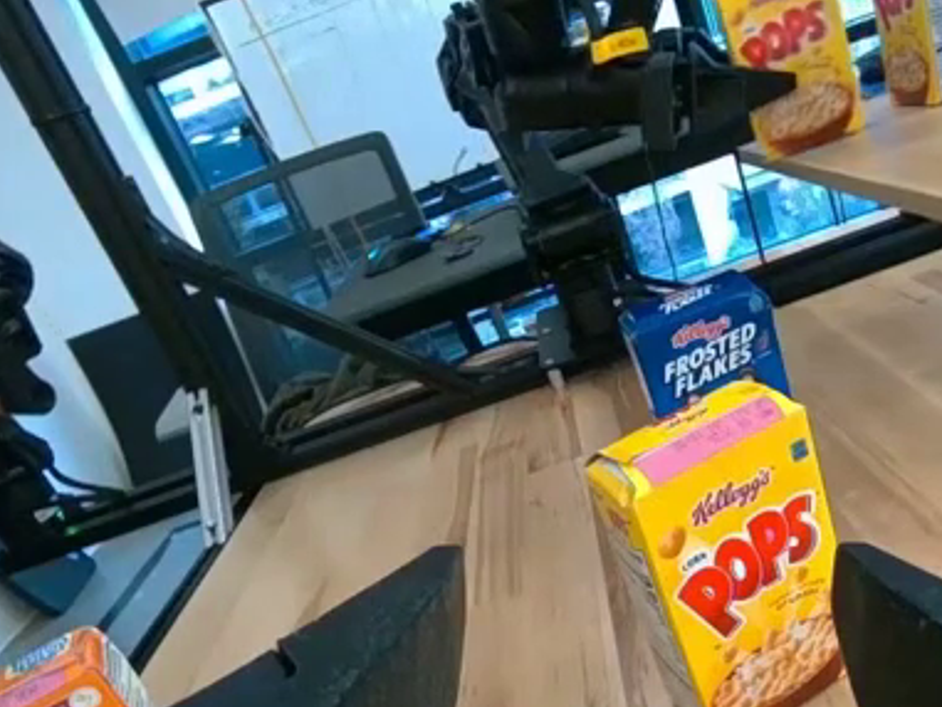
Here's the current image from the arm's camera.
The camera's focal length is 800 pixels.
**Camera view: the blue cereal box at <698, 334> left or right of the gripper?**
right

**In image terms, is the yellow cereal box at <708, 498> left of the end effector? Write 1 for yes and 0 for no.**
0

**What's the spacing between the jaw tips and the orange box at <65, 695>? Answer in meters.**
0.27 metres

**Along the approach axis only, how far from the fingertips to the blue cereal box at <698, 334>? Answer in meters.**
0.31 metres

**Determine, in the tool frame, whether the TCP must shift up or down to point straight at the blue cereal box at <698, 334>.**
down

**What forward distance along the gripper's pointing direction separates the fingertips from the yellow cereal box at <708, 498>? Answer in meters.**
0.15 metres

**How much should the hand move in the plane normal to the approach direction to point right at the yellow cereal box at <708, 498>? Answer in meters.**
right by 0.03 metres / down by 0.06 metres

